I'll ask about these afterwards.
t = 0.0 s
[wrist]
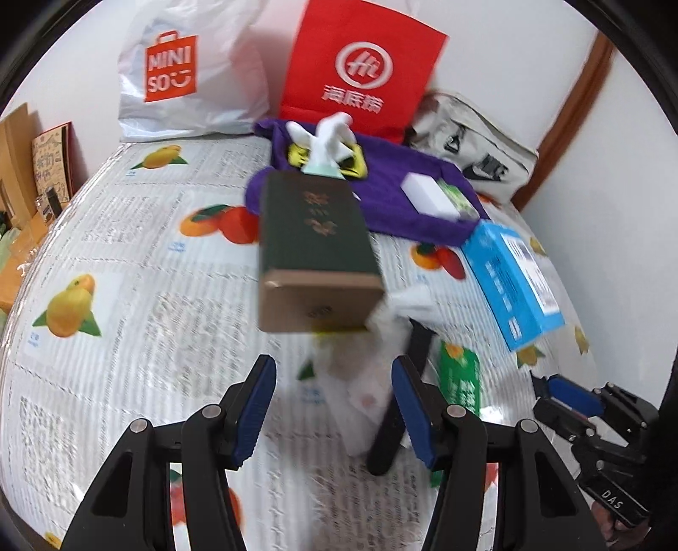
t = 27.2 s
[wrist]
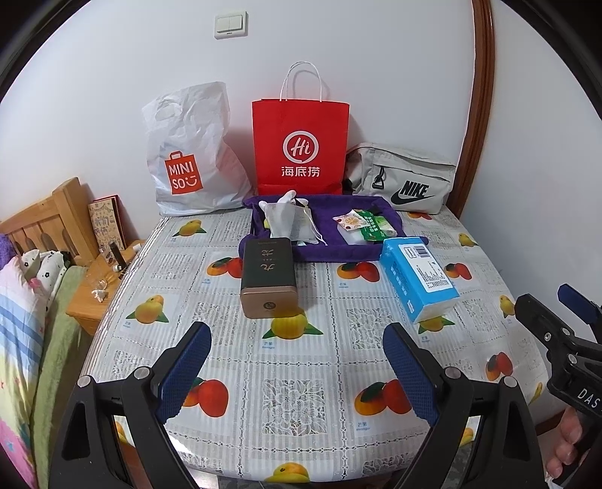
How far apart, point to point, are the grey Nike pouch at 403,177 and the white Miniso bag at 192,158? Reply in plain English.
Roughly 0.526 m in a straight line.
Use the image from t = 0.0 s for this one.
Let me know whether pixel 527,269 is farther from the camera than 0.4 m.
No.
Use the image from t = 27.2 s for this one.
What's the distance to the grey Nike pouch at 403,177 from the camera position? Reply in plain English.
0.549 m from the camera.
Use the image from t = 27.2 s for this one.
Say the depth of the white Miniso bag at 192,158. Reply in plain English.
It's about 0.427 m away.
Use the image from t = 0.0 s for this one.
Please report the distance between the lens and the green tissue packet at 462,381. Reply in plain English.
Close to 0.196 m.
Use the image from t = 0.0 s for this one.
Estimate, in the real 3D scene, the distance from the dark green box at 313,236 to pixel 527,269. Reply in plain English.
Estimated: 0.262 m.
